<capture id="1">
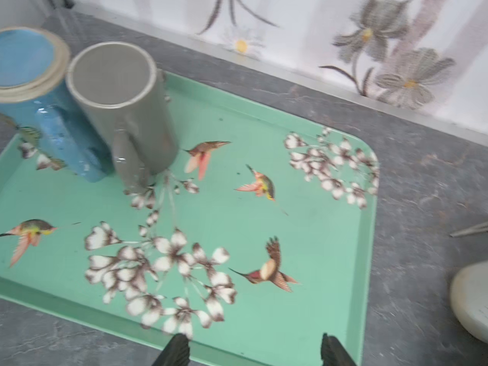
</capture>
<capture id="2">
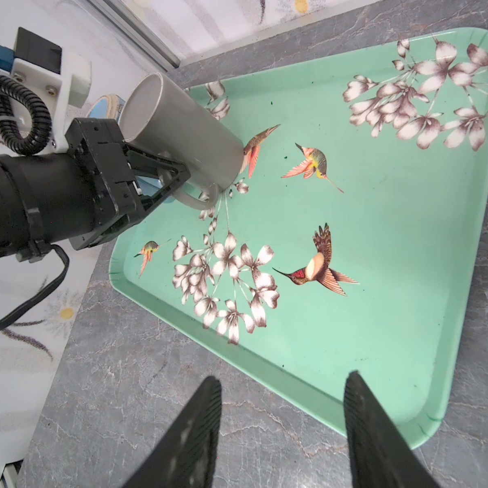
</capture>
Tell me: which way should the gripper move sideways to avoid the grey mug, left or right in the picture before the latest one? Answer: right
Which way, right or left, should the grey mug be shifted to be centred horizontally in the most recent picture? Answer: right
